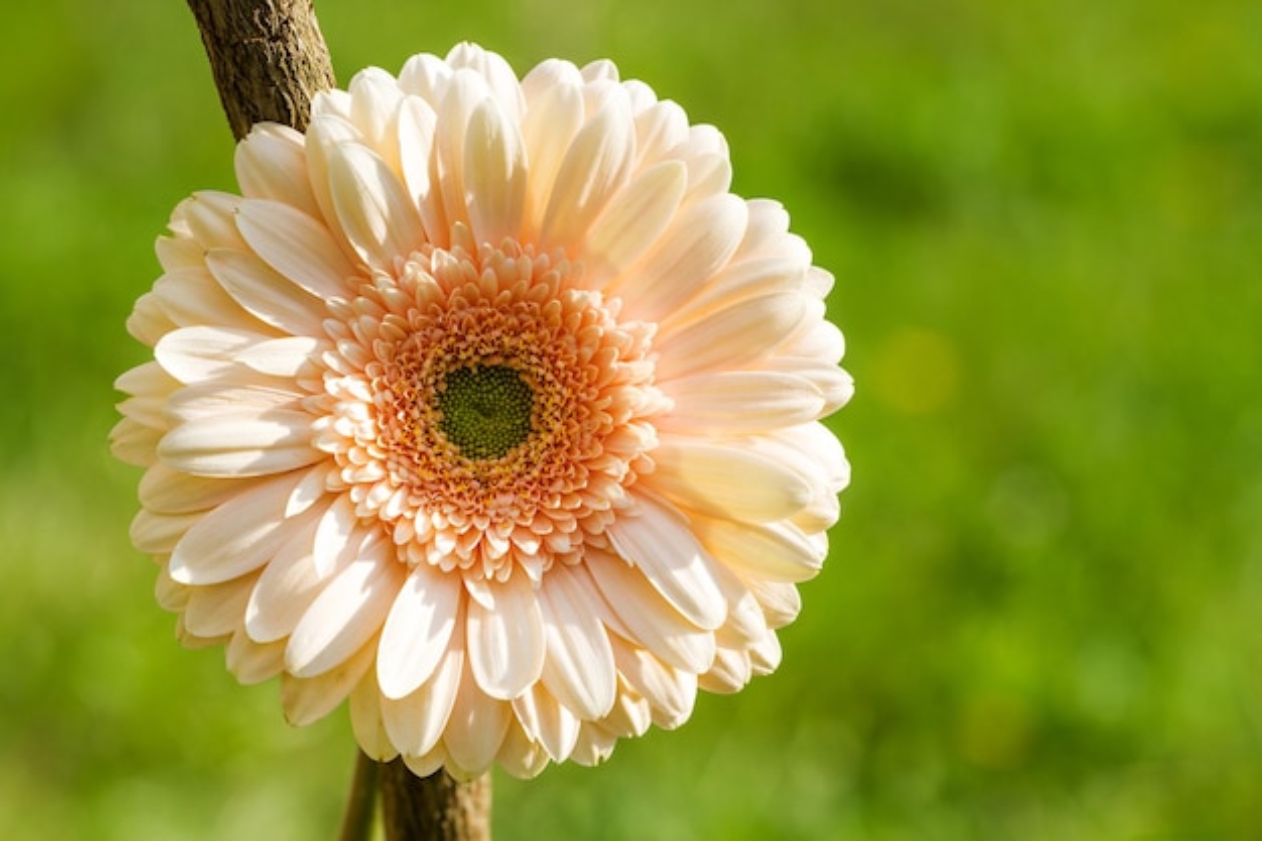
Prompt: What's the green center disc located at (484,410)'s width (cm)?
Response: 1.3 cm.

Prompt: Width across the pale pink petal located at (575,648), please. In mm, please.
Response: 8 mm.

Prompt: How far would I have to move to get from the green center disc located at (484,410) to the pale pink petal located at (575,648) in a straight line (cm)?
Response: 5.3 cm.

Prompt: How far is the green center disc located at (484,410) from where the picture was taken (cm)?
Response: 32.4 cm.

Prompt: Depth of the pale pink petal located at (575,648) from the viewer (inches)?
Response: 11.2 in.

